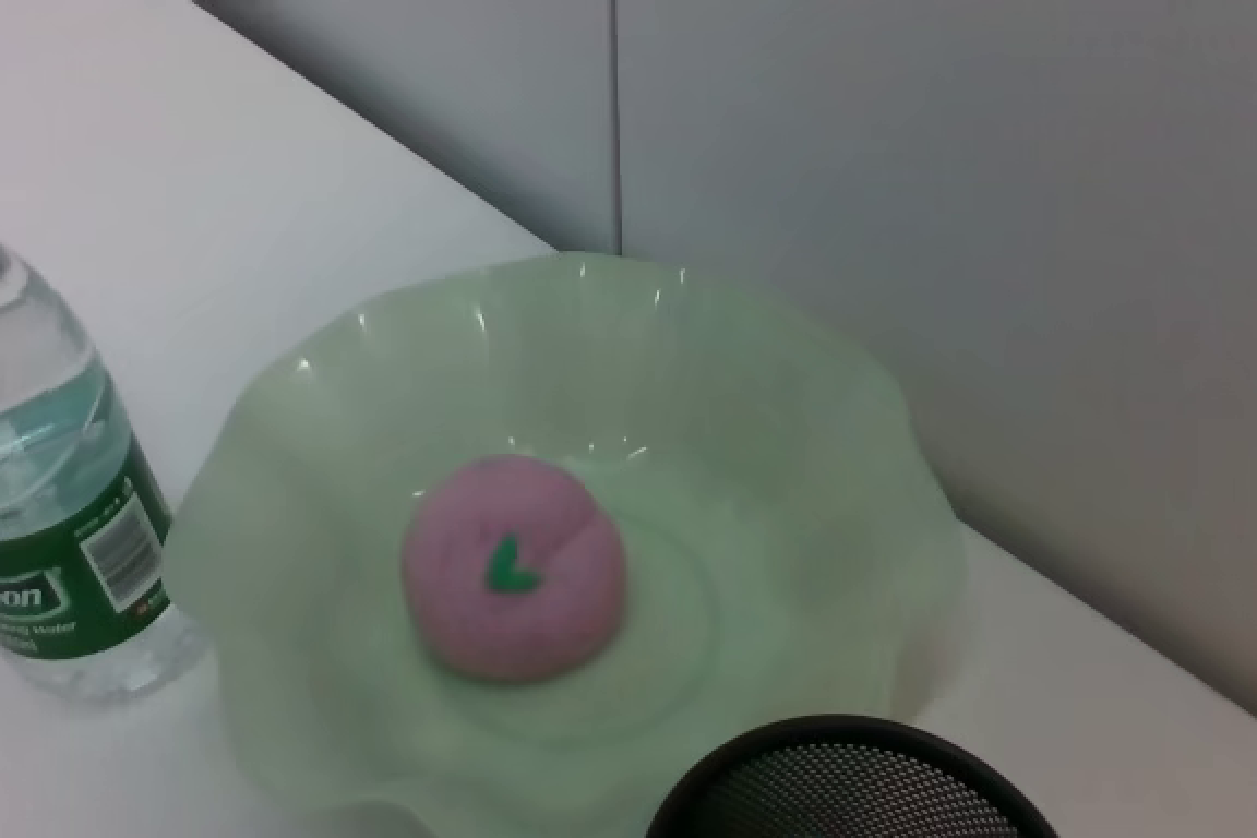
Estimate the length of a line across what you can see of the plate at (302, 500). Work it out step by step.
True span ≈ 21.4 cm
Edge pixels: (233, 744), (872, 362)
Apparent span = √((872 - 233)² + (744 - 362)²) = 744 px
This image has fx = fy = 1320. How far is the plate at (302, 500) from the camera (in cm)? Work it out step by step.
Depth = focal length × true span / apparent span = 1320 × 21.4 / 744 = 38.0 cm
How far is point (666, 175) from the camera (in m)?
0.464
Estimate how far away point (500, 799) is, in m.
0.364
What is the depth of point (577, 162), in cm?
50.3
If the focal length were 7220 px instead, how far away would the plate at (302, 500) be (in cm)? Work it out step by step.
Depth = focal length × true span / apparent span = 7220 × 21.4 / 744 = 207.7 cm
